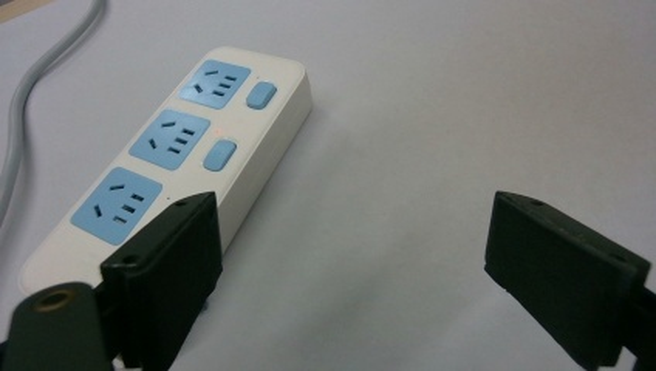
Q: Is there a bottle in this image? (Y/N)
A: N
Q: the depth at the power strip near (178, 146)? Reply in plain English.
A: Estimated at 17.3 centimetres.
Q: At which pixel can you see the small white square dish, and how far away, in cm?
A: I'd need a view that shows the small white square dish, and this one doesn't.
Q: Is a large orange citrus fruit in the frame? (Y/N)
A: N
Q: In this image, is the spot at pixel (596, 345) over 5.2 centimetres away from the camera? (Y/N)
A: Y
